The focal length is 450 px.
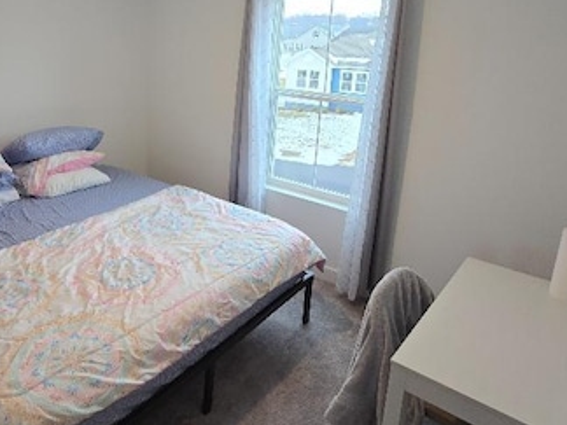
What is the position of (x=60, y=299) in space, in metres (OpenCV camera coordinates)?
(-0.91, 0.35, 1.75)

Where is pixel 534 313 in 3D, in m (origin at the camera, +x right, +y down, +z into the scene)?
(0.92, 0.36, 2.04)

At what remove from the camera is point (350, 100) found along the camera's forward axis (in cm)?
299

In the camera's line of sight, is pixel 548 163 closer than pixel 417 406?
No

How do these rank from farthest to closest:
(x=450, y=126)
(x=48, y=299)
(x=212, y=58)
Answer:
(x=212, y=58)
(x=450, y=126)
(x=48, y=299)

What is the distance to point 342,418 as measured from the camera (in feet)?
6.51

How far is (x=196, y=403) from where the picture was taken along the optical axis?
2190mm

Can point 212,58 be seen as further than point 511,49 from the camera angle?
Yes

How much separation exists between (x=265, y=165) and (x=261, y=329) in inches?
45.8

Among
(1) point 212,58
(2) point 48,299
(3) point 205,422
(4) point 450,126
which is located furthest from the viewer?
(1) point 212,58

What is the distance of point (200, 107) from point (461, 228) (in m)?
1.99

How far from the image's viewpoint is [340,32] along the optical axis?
9.52ft

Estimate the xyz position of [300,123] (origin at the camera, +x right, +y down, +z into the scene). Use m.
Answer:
(0.09, -0.66, 3.26)

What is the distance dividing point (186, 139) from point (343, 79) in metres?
1.41

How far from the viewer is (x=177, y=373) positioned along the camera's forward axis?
1806 millimetres

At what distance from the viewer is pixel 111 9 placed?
322cm

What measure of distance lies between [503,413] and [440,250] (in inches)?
57.0

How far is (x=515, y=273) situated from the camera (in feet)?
7.59

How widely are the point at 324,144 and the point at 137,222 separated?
4.70 ft

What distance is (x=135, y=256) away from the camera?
83.9 inches

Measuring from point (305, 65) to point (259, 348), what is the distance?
1.83 meters

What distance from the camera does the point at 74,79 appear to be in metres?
3.13

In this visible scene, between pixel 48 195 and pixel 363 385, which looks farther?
pixel 48 195
